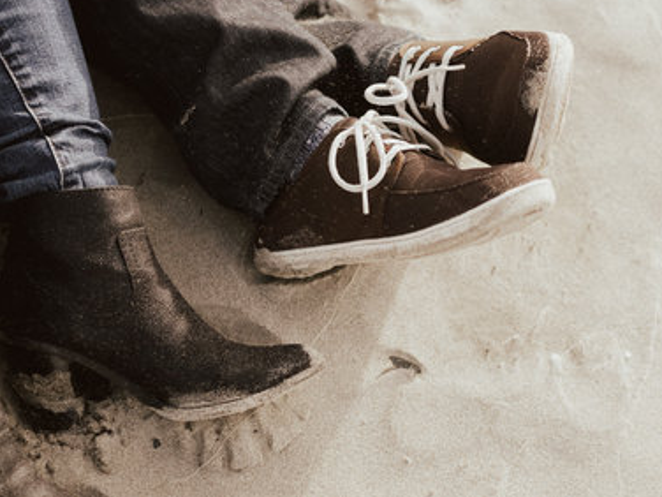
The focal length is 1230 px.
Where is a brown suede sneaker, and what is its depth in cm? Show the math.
Location: (389, 203)
Opposite edges: (263, 221), (548, 182)
Size in the image = √((548 − 263)² + (221 − 182)²) = 288 px
Physical size ≈ 22.5 cm
Depth = focal length × physical size ÷ size in the image = 1230 × 22.5 ÷ 288 = 96.1 cm
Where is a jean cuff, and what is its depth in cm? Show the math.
Location: (296, 145)
Opposite edges: (256, 214), (326, 97)
Size in the image = √((326 − 256)² + (214 − 97)²) = 136 px
Physical size ≈ 10.7 cm
Depth = focal length × physical size ÷ size in the image = 1230 × 10.7 ÷ 136 = 96.8 cm
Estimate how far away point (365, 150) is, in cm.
95.5
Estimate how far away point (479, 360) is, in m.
1.033
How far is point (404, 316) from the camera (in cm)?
105.1
